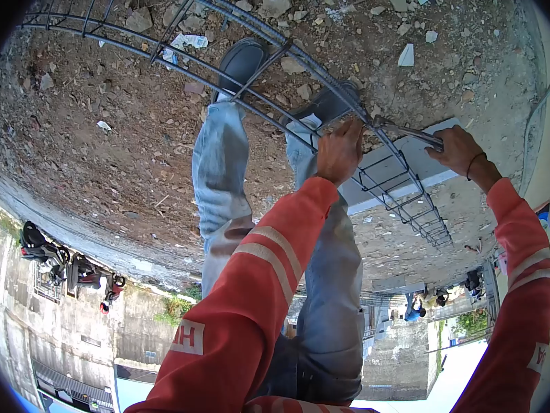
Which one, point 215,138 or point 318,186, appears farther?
point 215,138

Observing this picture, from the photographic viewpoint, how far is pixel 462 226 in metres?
1.385

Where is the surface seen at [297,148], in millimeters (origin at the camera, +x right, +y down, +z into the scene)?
(62, -162, 578)

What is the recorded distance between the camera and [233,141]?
502 millimetres

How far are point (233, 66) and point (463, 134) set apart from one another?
54.3 centimetres

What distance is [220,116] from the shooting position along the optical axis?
0.485m

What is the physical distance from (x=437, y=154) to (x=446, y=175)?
411mm

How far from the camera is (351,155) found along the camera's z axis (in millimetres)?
357

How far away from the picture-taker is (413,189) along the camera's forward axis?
2.158ft

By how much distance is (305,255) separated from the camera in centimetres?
29.8

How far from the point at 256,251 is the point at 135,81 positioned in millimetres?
689

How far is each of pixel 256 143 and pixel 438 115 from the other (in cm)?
73.0

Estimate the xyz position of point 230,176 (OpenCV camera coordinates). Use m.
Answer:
(-0.098, -0.065, 0.453)

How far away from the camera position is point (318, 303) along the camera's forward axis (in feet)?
1.219

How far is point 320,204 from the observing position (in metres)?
0.342

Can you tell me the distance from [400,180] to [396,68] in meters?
0.379

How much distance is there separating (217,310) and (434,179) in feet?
2.549

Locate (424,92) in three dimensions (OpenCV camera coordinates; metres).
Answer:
(0.499, -0.388, 0.502)

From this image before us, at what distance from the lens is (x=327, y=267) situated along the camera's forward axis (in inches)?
14.77
